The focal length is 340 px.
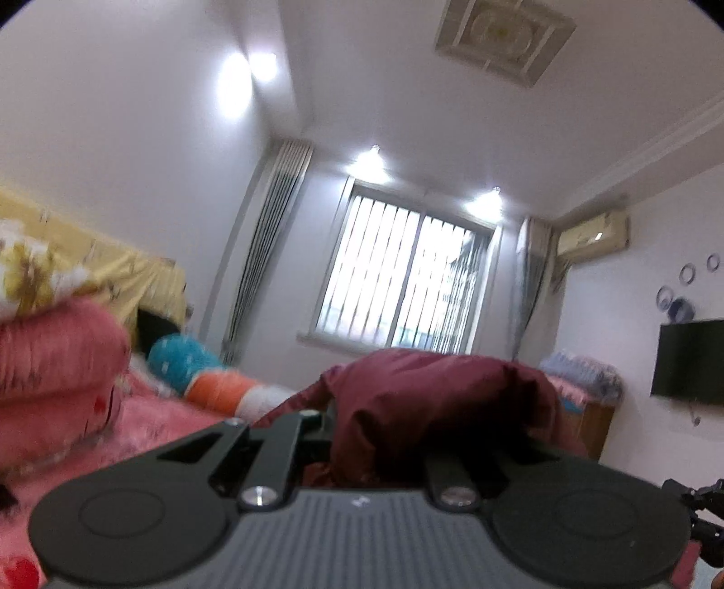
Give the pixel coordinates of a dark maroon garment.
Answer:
(435, 399)

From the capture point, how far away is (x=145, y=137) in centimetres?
113.4

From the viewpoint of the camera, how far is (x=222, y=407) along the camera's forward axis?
117.9cm

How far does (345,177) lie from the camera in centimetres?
261.5

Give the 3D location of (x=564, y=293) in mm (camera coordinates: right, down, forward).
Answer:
(1738, -223, 2473)

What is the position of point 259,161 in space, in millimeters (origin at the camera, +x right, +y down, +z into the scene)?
(-790, -1255, 2408)

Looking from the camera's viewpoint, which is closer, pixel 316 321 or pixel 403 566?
pixel 403 566

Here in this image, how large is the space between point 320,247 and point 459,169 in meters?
1.240

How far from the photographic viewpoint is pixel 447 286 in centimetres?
276.7

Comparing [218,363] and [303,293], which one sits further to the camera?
[303,293]

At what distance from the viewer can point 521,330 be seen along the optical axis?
2506 millimetres

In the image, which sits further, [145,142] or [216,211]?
[216,211]

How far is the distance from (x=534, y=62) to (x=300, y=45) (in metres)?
1.343

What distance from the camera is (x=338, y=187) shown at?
2610mm

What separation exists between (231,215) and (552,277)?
8.673ft

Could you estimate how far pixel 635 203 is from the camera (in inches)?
65.83

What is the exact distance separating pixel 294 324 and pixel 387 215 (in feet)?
3.880

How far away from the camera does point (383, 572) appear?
4.2 cm
